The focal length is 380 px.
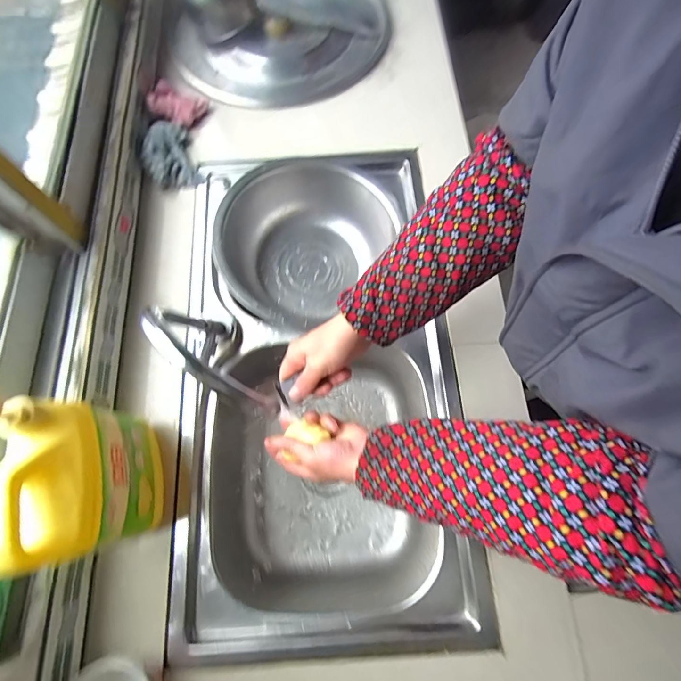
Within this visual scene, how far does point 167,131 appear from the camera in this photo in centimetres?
68.2

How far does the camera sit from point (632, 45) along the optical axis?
0.629 ft

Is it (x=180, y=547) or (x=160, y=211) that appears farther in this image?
(x=160, y=211)

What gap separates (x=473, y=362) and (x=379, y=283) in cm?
23.4

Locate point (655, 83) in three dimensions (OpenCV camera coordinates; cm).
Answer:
(14.6, -12.0, 17.8)

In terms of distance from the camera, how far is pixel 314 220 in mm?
719

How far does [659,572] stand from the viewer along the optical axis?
233 millimetres

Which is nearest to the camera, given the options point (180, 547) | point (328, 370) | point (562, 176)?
point (562, 176)

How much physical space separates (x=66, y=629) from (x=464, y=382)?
1.869 ft

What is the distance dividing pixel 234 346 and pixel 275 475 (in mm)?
263

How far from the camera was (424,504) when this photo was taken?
1.160 feet

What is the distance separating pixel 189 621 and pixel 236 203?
601mm

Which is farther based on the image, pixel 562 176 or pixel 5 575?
pixel 5 575

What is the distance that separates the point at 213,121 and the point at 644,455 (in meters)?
0.821

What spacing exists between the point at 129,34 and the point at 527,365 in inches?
35.95

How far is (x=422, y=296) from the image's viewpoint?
400 mm

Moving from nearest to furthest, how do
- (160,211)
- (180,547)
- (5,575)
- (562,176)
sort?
(562,176) → (5,575) → (180,547) → (160,211)

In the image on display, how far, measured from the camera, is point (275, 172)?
25.86 inches

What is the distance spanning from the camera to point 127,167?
63.4 cm

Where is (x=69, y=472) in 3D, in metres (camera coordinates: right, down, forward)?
(-0.245, 0.120, 0.337)

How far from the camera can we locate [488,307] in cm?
59.0

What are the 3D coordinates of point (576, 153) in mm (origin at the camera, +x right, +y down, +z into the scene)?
(140, -111, 226)

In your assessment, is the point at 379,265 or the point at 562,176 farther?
the point at 379,265
